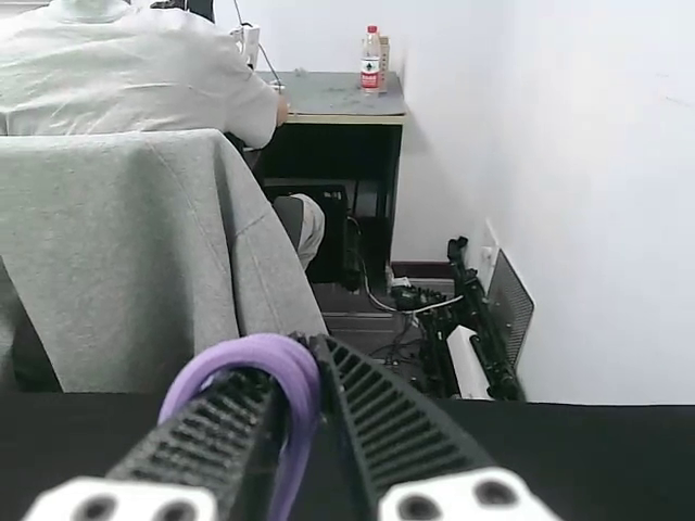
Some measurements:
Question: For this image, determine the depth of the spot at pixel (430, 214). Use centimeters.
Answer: 184 centimeters.

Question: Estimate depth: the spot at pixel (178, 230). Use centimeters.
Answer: 60 centimeters.

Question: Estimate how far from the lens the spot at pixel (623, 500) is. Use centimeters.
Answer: 41 centimeters.

